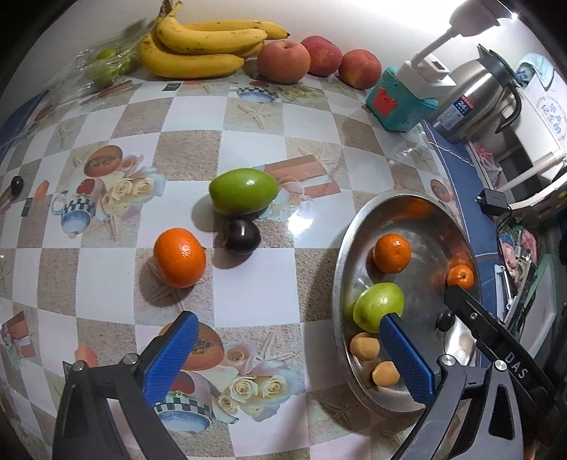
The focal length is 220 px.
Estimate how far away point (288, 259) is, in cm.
17.9
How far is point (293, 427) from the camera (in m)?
0.140
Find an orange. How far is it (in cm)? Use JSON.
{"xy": [180, 256], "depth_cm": 12.3}
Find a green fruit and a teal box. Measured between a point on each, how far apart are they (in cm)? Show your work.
Green fruit: at (243, 190), depth ≈ 14.9 cm
Teal box: at (390, 101), depth ≈ 23.3 cm
Difference in the image plane ≈ 24.8 cm
Depth difference = 23.3 − 14.9 = 8.4 cm
Distance = √(difference in the image plane² + depth difference²) = √(24.8² + 8.4²) = 26.2 cm
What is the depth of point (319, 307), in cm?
17.5
